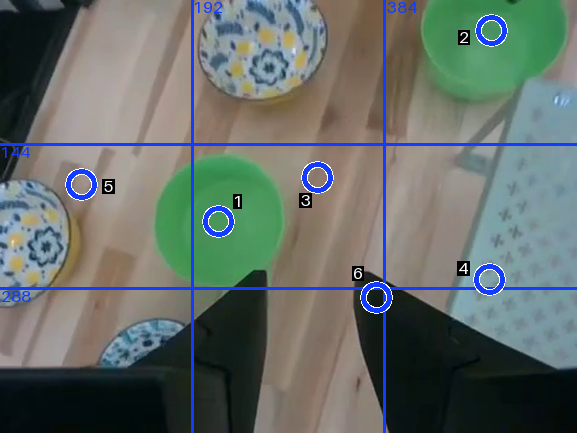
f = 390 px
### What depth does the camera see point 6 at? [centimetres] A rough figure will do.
9cm

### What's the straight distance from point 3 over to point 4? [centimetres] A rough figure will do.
20cm

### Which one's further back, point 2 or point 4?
point 2

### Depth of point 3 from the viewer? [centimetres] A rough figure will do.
39cm

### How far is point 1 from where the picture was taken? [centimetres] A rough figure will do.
39cm

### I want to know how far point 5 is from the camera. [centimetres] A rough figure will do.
41cm

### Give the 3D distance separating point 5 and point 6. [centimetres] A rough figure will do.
41cm

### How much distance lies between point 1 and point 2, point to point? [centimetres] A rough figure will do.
32cm

